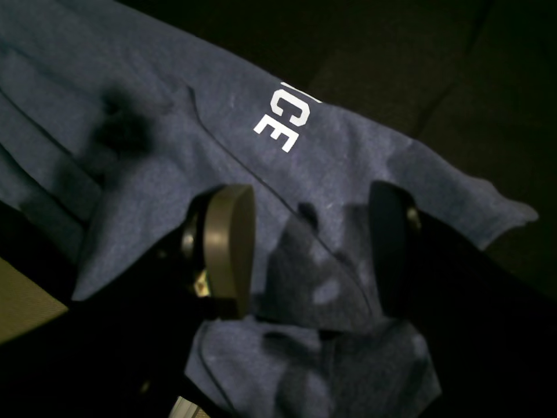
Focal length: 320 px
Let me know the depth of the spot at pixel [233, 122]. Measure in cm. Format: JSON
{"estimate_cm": 19.5}
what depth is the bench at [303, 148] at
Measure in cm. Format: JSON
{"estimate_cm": null}
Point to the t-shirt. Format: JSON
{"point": [178, 162]}
